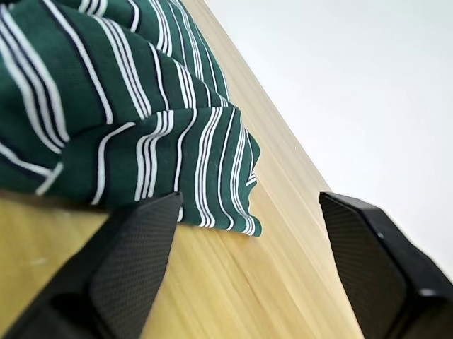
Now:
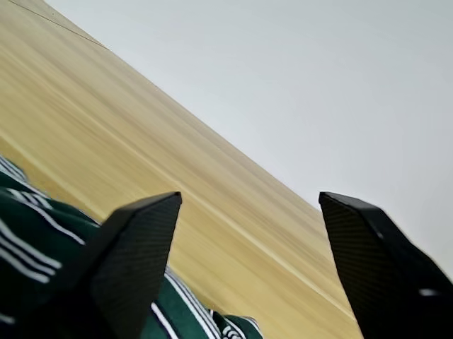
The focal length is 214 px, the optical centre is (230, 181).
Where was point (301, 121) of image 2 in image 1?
[389, 152]
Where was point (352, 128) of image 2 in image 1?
[439, 175]
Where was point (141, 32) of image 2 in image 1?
[268, 31]
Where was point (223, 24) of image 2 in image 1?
[346, 42]
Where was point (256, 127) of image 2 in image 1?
[341, 143]
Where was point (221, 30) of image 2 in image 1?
[342, 47]
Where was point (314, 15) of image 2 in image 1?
[439, 58]
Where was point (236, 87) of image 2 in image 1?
[335, 101]
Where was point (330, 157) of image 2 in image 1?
[406, 196]
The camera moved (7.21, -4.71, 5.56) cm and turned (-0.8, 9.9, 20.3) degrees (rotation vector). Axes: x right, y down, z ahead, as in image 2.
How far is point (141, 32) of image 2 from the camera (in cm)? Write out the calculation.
Match in image 1: (268, 31)
Lens distortion: small
Without the rotation = (268, 31) rotated by (0.8, -9.9, -20.3) degrees = (176, 28)
Shift in x = 176 - 141 = 35 px
Pixels from centre = 176 - 230 = -54 px
Depth = (focal length * move right - pixels from centre * move ahead) / shift = (214 * 7.21 - (-54) * 5.56) / 35 = (1542.94 - (-300.24)) / 35 = 1843.18 / 35 = 52.7 cm
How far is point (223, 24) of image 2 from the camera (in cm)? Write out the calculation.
Match in image 1: (346, 42)
Lens distortion: small
Without the rotation = (346, 42) rotated by (0.8, -9.9, -20.3) degrees = (252, 21)
Shift in x = 252 - 223 = 29 px
Pixels from centre = 252 - 230 = 22 px
Depth = (focal length * move right - pixels from centre * move ahead) / shift = (214 * 7.21 - 22 * 5.56) / 29 = (1542.94 - 122.32) / 29 = 1420.62 / 29 = 49.0 cm
